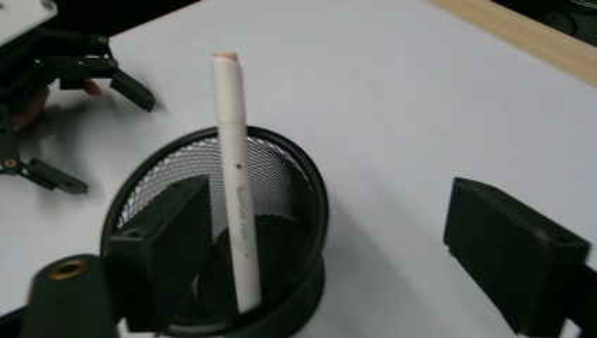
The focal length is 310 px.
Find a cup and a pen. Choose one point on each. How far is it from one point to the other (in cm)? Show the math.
Cup: pixel (282, 165), depth ≈ 15.6 cm
Pen: pixel (234, 185), depth ≈ 13.8 cm
Gap in the image plane ≈ 2.3 cm
Depth gap = 15.6 − 13.8 = 1.8 cm
Total distance = √(gap in the image plane² + depth gap²) = √(2.3² + 1.8²) = 2.9 cm
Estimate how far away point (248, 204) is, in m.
0.143
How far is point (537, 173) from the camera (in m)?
0.226
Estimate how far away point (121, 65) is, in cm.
34.1
